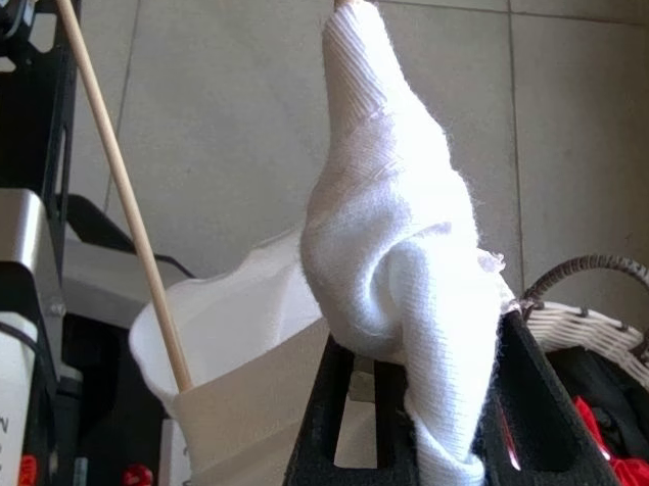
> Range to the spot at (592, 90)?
About 1072 millimeters.
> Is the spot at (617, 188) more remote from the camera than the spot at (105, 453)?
Yes.
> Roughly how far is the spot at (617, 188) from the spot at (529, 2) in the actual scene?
About 362 millimeters.
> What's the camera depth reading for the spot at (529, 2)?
About 1133 millimeters.
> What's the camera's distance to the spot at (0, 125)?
About 487 millimeters.
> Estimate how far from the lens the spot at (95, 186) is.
About 991 millimeters.
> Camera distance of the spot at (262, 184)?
About 998 millimeters.
